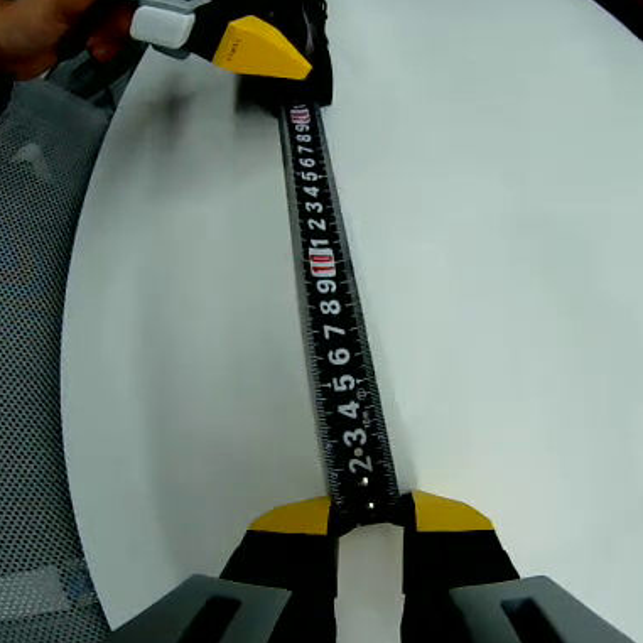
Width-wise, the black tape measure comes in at 21 millimetres.
